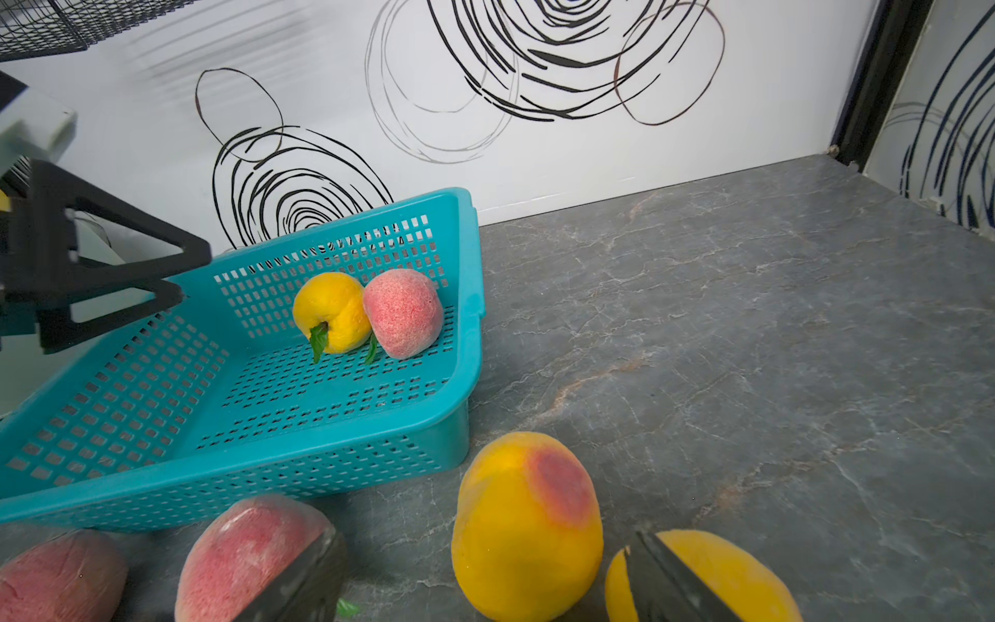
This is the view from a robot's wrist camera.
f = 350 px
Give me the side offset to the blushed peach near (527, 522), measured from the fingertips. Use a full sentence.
The side offset from the fingertips to the blushed peach near (527, 522) works out to 16 millimetres to the right.

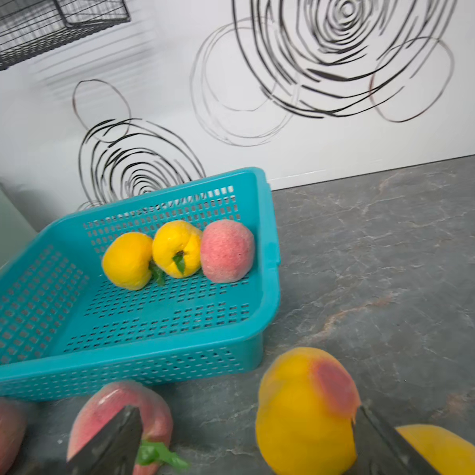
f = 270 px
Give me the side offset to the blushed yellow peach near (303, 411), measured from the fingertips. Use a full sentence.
The side offset from the fingertips to the blushed yellow peach near (303, 411) works out to 34 millimetres to the right.

